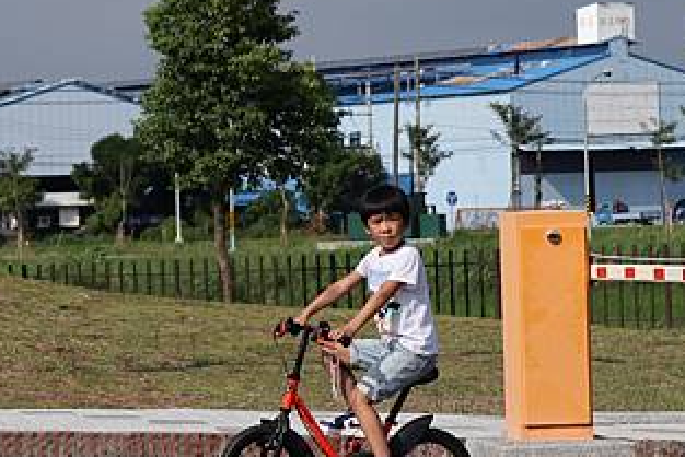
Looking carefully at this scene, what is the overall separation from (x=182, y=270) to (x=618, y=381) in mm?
22259

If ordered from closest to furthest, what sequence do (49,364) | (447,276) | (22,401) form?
(22,401) < (49,364) < (447,276)

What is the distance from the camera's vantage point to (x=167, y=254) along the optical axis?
179 feet

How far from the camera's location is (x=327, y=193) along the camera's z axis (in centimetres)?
6901

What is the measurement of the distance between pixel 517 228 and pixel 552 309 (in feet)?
1.84

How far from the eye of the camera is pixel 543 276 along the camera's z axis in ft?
37.9

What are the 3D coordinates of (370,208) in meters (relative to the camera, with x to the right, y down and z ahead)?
(0.13, -0.09, 8.87)

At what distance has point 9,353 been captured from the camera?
62.0ft

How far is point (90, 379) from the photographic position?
17179 mm

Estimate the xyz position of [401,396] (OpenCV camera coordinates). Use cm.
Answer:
(27, 78, 891)

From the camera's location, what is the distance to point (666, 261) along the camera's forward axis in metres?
26.9

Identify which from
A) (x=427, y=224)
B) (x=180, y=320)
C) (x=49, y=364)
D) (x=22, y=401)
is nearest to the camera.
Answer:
(x=22, y=401)

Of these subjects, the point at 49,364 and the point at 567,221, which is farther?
the point at 49,364

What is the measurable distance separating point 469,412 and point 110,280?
65.9ft

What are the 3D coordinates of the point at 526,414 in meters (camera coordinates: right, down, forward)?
(1.11, 1.13, 11.73)

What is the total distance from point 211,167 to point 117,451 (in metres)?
17.4

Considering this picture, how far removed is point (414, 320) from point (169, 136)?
830 inches

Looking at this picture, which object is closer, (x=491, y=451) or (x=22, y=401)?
(x=491, y=451)

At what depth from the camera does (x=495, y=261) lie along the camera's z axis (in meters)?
32.3

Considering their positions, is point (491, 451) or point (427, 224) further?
point (427, 224)

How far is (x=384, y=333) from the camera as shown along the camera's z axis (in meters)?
8.88

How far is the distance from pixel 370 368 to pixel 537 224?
2.88 metres

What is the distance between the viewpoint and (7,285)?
83.8ft
